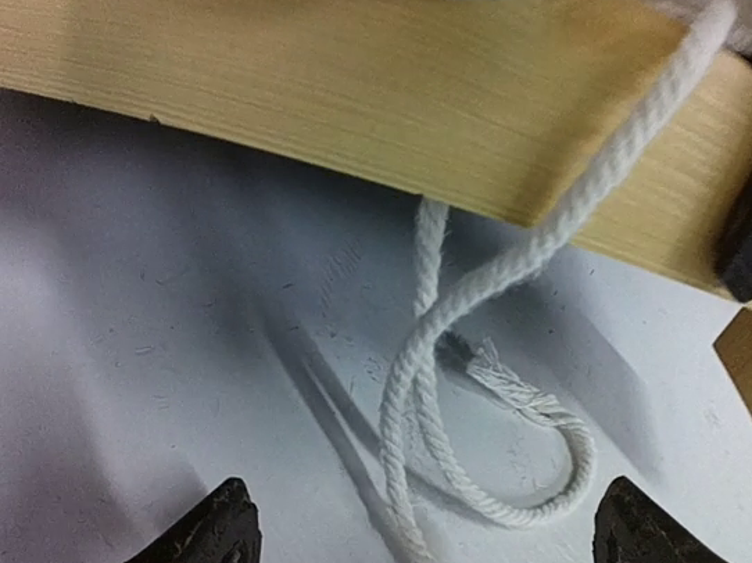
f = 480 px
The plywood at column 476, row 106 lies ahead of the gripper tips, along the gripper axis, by 2.1 cm.
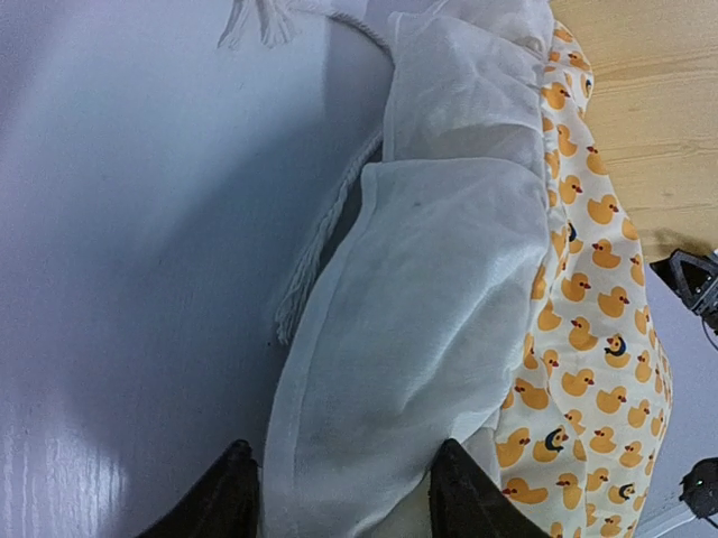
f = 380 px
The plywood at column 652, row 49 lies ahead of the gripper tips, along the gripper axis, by 18.3 cm.
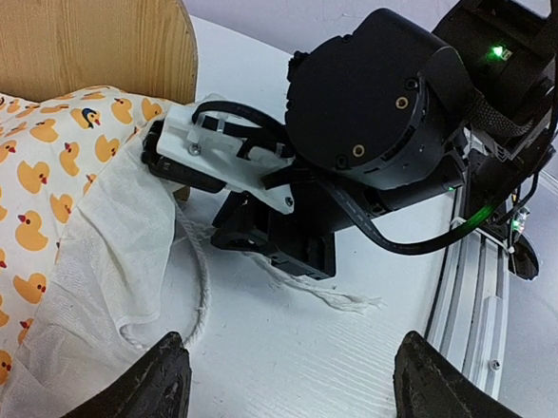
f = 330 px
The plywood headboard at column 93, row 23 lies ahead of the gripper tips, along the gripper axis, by 15.8 cm.
